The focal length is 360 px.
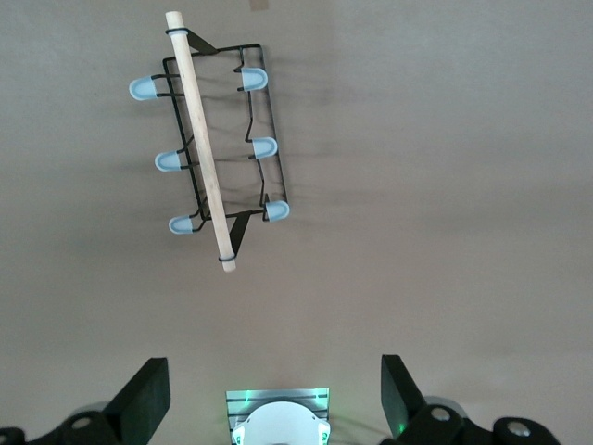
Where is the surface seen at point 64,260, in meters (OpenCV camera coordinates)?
(-0.369, 0.053, 0.560)

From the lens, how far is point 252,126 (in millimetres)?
504

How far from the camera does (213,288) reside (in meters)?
0.587

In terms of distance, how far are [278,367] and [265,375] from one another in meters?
0.029

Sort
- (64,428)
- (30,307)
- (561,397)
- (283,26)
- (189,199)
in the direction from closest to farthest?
(64,428), (283,26), (189,199), (30,307), (561,397)

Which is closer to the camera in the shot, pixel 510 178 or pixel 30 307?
pixel 510 178

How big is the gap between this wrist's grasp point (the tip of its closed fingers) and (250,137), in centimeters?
39.7

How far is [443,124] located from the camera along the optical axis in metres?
0.513

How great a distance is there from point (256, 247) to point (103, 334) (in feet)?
1.016

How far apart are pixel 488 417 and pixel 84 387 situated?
2.548 ft

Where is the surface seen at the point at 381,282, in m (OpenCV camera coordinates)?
(0.136, 0.092, 0.596)

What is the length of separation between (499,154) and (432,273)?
0.210m

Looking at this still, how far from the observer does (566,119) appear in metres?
0.517

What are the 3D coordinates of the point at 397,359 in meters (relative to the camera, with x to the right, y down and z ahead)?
(0.039, 0.053, 0.143)

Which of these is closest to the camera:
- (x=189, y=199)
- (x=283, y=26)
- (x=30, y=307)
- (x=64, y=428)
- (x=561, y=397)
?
(x=64, y=428)

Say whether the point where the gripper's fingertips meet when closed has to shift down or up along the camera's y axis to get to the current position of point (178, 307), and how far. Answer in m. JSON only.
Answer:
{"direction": "down", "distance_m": 0.072}

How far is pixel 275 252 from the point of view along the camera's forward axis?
570mm

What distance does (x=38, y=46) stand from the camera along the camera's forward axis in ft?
1.505

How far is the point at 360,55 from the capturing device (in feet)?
1.566

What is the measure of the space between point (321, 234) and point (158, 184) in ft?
0.837

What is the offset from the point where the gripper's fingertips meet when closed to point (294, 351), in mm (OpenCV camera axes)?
(1, 160, 472)

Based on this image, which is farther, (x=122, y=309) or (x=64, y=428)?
(x=122, y=309)

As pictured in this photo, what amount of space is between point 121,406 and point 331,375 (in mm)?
595

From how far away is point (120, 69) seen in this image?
1.547 ft

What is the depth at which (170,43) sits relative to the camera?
0.464m

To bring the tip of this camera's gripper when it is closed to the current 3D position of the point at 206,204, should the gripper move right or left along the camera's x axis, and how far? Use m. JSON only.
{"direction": "left", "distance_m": 0.129}
